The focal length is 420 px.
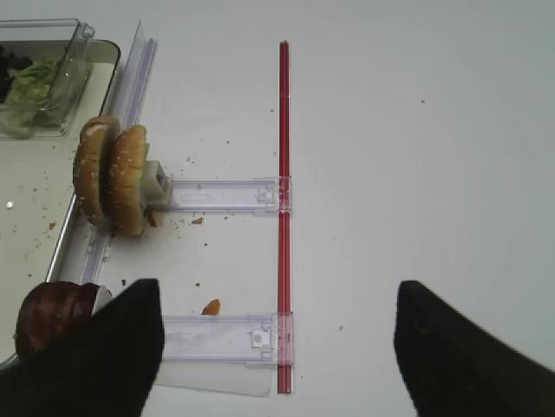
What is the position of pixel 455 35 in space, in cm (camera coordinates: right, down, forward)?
(22.0, -20.0, 53.4)

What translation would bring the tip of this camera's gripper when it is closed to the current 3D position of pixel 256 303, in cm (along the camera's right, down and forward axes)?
(-1.9, 5.5, 22.4)

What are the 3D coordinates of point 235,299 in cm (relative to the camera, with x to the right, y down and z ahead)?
(-3.6, 8.5, 34.6)

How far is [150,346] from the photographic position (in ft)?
0.359

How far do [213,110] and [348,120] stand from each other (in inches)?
5.79

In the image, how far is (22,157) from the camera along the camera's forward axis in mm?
428

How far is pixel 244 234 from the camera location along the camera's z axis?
37.9cm

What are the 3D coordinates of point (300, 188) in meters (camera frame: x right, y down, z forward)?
(0.020, -0.007, 0.407)

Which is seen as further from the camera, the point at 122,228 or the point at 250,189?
the point at 250,189

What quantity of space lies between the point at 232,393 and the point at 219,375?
16 millimetres

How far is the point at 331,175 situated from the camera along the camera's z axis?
415mm

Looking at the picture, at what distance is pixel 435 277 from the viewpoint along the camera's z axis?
35.5cm

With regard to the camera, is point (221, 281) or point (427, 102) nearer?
point (221, 281)

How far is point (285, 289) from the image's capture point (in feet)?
1.148

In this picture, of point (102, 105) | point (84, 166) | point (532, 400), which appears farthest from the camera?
point (102, 105)

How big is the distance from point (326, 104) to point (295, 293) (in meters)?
0.221

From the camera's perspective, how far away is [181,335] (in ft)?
1.082

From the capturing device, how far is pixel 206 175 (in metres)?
0.417

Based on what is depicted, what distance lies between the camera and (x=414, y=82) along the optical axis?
486 millimetres

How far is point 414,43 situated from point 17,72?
46.6 centimetres

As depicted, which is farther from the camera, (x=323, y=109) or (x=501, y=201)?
(x=323, y=109)

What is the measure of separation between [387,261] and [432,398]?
0.275m

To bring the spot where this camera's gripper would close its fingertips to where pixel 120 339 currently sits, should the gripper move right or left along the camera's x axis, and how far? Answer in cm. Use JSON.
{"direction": "left", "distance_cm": 3.4}

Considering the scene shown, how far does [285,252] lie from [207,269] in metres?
0.069

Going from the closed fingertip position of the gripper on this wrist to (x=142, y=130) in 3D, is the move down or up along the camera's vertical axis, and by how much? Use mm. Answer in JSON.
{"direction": "up", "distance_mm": 86}

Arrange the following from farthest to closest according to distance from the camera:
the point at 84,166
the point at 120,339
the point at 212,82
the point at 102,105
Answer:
the point at 212,82, the point at 102,105, the point at 84,166, the point at 120,339

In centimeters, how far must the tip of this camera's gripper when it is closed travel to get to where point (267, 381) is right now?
21.8
